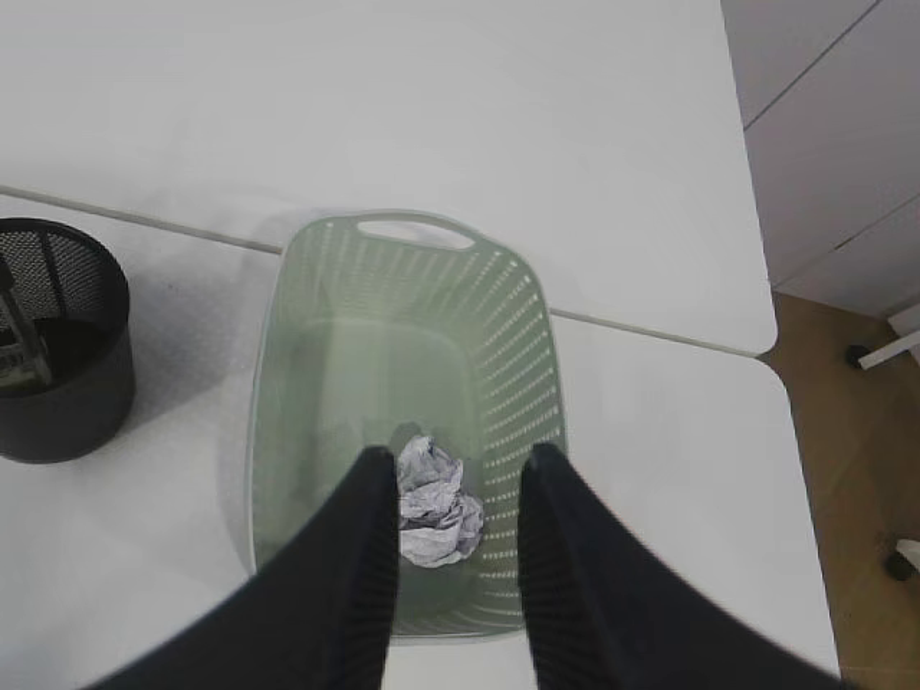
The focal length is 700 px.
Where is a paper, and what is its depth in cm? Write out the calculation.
Location: (439, 505)
Edge pixels: (438, 446), (444, 565)
Size in pixels = √((444 − 438)² + (565 − 446)²) = 119 px
Actual size ≈ 6.6 cm
Distance from the camera = focal length × actual size / size in pixels = 700 × 6.6 / 119 = 38.8 cm
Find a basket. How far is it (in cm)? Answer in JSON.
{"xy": [288, 358], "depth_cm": 42.3}
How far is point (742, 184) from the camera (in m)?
0.646
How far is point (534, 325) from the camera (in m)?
0.407
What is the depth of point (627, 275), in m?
0.552
